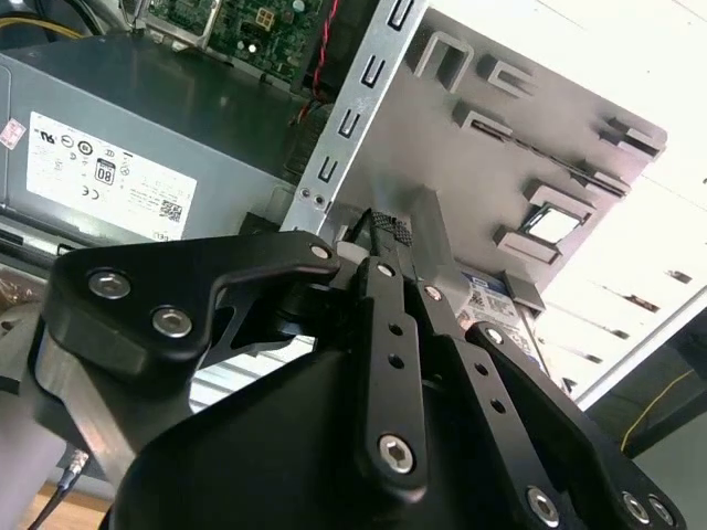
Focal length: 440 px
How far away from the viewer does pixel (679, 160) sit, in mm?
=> 352 millimetres
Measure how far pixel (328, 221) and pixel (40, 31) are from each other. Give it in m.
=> 0.252 metres
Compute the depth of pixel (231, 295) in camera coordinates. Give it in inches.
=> 3.7 inches
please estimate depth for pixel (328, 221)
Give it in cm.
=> 38.5 centimetres
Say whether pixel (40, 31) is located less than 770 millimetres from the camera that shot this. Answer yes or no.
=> Yes
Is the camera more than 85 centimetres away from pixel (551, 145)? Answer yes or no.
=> No
